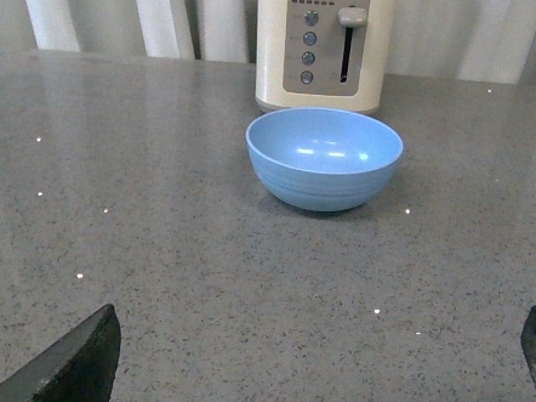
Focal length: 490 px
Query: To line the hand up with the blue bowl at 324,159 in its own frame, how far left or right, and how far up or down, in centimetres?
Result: You'd move 4.3 cm right and 11.4 cm down.
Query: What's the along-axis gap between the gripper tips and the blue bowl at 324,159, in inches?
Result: Around 14.1 in forward.
